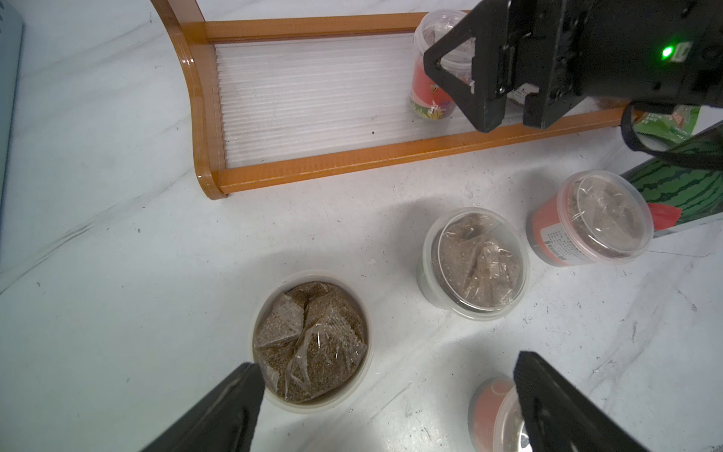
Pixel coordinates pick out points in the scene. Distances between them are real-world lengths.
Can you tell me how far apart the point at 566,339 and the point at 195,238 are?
345 millimetres

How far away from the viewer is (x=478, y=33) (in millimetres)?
151

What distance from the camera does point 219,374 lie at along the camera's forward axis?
0.627 feet

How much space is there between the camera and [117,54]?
0.26 metres

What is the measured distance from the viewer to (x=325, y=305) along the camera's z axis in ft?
0.54

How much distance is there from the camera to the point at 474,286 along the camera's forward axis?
0.18m

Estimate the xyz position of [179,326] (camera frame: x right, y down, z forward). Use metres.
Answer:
(-0.147, 0.074, 0.196)

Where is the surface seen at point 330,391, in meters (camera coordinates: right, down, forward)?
(-0.023, 0.094, 0.153)

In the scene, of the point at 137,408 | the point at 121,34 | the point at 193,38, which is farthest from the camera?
the point at 121,34

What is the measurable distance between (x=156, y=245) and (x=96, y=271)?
0.04 meters

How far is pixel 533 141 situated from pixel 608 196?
0.363 ft

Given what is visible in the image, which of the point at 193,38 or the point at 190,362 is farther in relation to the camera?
the point at 193,38

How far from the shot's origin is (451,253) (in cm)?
18.3

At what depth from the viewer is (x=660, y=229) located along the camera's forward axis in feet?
0.80

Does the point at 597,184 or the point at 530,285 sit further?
the point at 530,285

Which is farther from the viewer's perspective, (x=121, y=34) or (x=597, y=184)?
(x=121, y=34)

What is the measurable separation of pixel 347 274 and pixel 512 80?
7.04 inches

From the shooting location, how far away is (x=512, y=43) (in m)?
0.15

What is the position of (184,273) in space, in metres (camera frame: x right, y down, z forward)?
(-0.151, 0.037, 0.208)

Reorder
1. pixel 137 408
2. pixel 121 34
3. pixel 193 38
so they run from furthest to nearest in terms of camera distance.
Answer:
pixel 121 34, pixel 193 38, pixel 137 408

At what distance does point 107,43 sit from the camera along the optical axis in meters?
0.26

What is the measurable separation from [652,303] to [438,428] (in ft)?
0.83

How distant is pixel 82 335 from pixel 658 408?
0.48 metres
